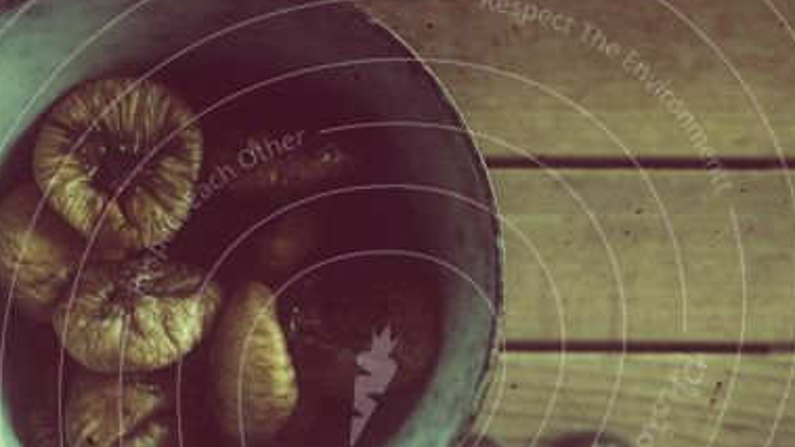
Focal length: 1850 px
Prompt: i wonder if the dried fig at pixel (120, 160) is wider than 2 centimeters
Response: yes

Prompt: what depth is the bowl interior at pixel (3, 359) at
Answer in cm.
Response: about 46.9 centimeters

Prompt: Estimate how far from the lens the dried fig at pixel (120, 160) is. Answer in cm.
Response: about 46.6 centimeters

